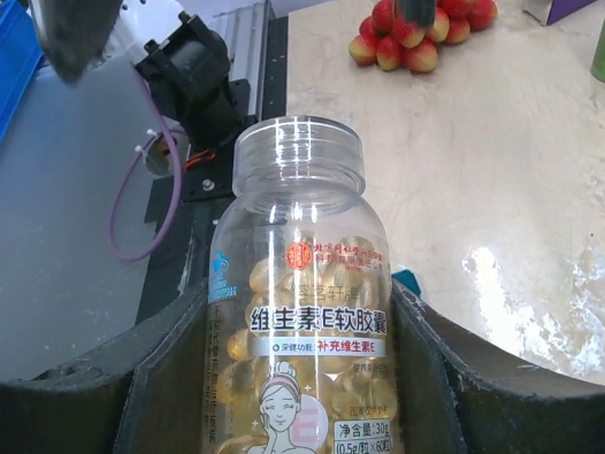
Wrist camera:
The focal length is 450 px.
> Give the depth of the spot at pixel (x=558, y=174) relative to the camera. In inches, please.
The depth of the spot at pixel (x=558, y=174) is 16.3 in.
> What's the range from the camera to the spot at pixel (x=480, y=218) (inches)?
In camera coordinates, the spot at pixel (x=480, y=218) has a depth of 16.2 in.
> What is the depth value of the spot at pixel (x=422, y=202) (inches)?
As far as I can tell, the spot at pixel (x=422, y=202) is 17.3 in from the camera.
> Give me the depth of the spot at pixel (x=251, y=23). In inches, please.
The camera sees the spot at pixel (x=251, y=23) at a depth of 27.9 in.
